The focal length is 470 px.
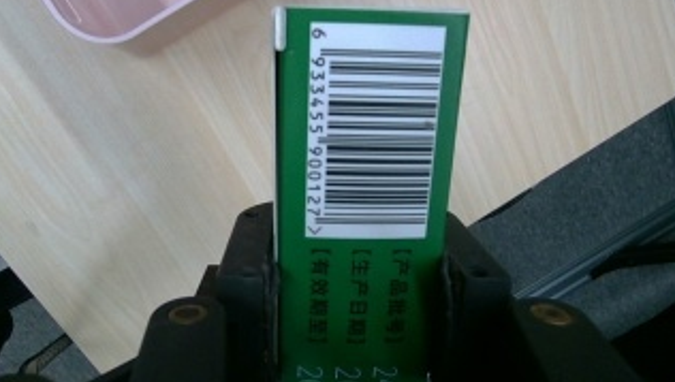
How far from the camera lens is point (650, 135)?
4.129 ft

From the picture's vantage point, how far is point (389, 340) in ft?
0.273

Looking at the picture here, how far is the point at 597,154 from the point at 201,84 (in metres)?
1.157

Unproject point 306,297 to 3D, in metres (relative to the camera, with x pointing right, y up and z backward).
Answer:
(-0.006, -0.019, -0.080)

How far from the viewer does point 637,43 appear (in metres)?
0.439

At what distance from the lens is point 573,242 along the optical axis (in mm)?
1260

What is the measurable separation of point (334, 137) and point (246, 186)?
0.306m

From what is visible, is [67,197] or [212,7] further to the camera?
[67,197]

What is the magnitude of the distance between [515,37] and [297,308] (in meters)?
0.391

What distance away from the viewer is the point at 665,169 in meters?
1.296

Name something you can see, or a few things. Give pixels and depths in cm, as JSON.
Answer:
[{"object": "green carton", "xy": [362, 169], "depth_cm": 7.6}]

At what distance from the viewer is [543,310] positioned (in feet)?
0.246

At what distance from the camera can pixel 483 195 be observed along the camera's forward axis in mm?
428

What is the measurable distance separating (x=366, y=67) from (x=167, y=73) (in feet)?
1.001

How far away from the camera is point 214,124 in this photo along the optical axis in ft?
1.166

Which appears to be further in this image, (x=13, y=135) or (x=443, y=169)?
(x=13, y=135)

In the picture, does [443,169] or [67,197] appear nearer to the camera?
[443,169]

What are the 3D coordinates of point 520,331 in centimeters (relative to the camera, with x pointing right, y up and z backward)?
(2.7, -2.1, -7.0)
